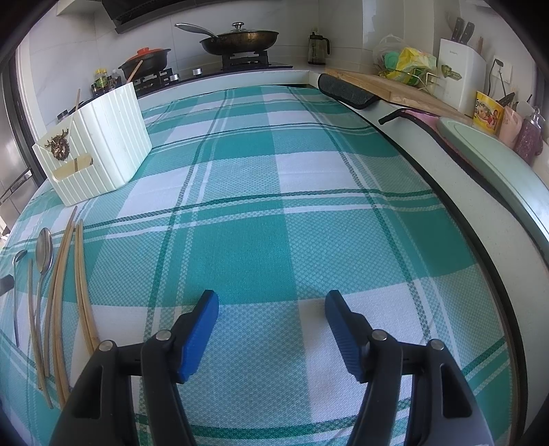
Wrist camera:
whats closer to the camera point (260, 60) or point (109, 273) Point (109, 273) is in front.
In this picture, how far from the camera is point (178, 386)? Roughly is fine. That's 9 centimetres.
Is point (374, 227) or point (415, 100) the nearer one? It's point (374, 227).
